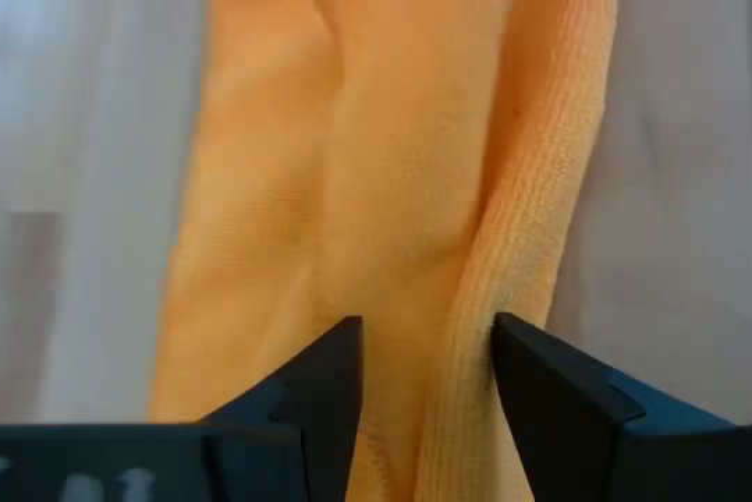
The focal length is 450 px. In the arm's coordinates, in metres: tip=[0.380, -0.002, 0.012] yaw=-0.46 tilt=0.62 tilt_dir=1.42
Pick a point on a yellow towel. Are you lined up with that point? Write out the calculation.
Yellow towel: pixel (401, 112)
Where the gripper would land if lowered vertically: (427, 336)
Offset right in the image ≈ -0.004 m
Offset up in the image ≈ 0.060 m
Image right, in the arm's axes = (cos(yaw), sin(yaw)) = (cos(-0.46), sin(-0.46)) = (0.896, -0.444)
Image up, in the arm's axes = (-sin(yaw), cos(yaw)) = (0.444, 0.896)
Move = offset right × image right + offset up × image up = -0.004 × (0.896, -0.444) + 0.060 × (0.444, 0.896) = (0.023, 0.056) m
New position = tip + move = (0.380, -0.002) + (0.023, 0.056) = (0.403, 0.054) m
Distance to move = √(0.023² + 0.056²) = 0.061 m
Lined up (within 0.02 m)? 0.061 ≥ 0.02, so no
